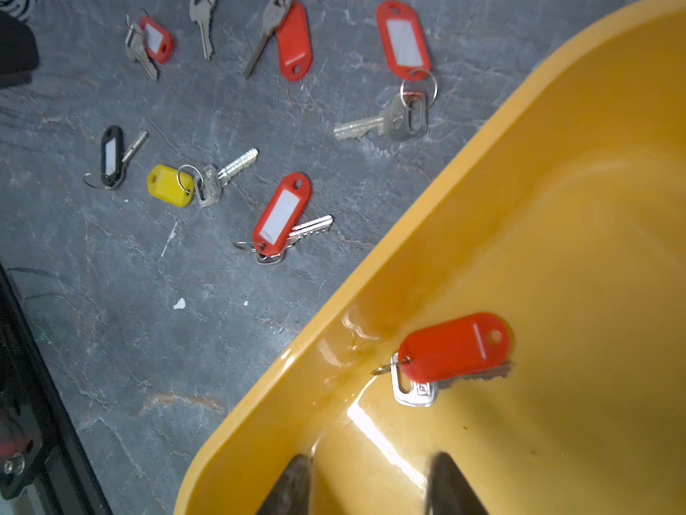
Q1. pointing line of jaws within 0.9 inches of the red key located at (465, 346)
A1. nope

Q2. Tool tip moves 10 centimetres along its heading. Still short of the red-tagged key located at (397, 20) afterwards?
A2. yep

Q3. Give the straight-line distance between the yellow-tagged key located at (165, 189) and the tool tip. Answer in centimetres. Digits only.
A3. 22.4

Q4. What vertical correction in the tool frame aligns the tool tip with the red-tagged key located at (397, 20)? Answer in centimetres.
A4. 12.4 up

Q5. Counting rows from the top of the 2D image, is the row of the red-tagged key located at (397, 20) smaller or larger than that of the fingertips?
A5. smaller

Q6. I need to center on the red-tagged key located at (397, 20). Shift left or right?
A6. right

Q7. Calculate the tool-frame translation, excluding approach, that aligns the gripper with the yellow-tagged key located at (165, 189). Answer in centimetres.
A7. 14.6 to the left, 3.8 up

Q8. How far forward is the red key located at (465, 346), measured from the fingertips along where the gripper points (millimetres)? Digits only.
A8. 52

